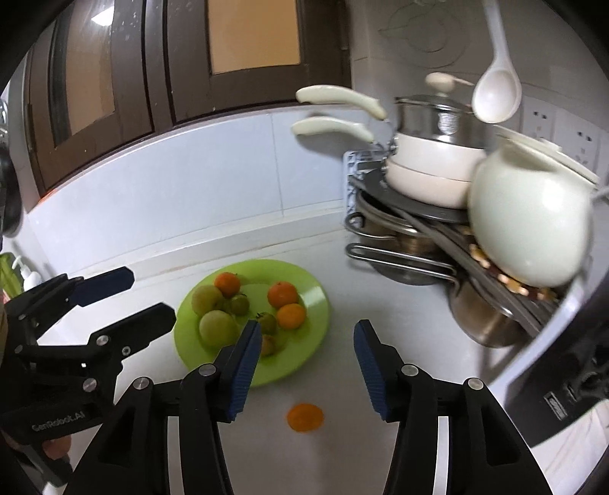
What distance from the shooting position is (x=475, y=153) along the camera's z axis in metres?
0.224

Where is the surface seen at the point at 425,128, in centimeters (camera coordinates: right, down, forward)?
(15.2, -17.3, 24.2)

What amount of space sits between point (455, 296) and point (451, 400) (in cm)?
27.5

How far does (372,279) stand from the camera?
37.3 centimetres

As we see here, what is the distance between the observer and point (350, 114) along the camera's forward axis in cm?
36.7

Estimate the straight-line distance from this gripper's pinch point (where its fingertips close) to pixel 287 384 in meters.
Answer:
0.158

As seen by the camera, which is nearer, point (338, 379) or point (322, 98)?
point (338, 379)

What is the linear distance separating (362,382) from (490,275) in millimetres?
181

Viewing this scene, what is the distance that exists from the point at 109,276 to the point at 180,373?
0.186 metres

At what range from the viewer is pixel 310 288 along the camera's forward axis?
34.2 centimetres

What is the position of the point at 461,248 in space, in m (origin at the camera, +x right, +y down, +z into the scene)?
(0.167, -0.014, 0.218)

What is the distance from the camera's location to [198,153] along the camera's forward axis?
1.083ft

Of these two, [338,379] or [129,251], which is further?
[129,251]

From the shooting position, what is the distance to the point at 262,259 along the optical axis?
0.393 m

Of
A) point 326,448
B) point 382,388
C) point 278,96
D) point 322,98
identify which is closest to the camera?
point 382,388

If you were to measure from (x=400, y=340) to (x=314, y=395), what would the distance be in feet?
0.432

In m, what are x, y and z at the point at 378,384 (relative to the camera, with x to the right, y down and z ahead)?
(0.026, 0.046, 0.076)

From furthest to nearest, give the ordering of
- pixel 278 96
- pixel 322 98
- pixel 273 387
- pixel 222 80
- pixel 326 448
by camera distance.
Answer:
pixel 278 96 > pixel 222 80 > pixel 322 98 > pixel 273 387 > pixel 326 448

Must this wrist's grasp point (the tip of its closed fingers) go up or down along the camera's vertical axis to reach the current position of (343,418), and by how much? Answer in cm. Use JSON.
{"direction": "down", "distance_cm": 13.1}

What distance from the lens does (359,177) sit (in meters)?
0.388

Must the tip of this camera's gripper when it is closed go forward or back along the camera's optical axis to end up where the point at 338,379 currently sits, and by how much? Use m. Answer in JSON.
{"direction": "forward", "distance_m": 0.116}

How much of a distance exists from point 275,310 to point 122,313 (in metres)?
0.302

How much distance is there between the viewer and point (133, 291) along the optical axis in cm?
37.5

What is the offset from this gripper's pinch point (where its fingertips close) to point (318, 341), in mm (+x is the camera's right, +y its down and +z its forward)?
(10, 59, 137)

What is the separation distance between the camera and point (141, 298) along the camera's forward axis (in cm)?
36.0

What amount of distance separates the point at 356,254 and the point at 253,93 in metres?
0.349

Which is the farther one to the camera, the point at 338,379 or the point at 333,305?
the point at 333,305
